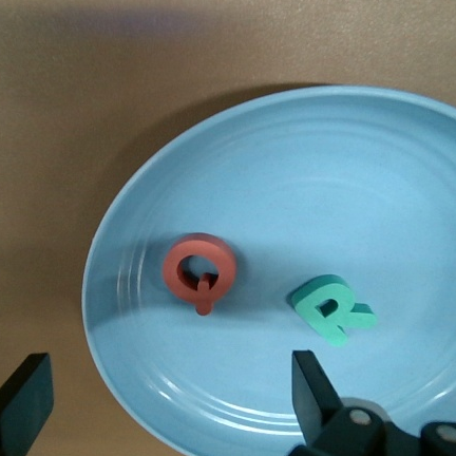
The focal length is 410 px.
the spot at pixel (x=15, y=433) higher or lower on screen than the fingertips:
Lower
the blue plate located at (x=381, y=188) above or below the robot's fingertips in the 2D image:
Above
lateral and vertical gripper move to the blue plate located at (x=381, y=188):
Right: 8.5 centimeters, then up: 6.7 centimeters
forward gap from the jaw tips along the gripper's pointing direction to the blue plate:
1.0 centimeters
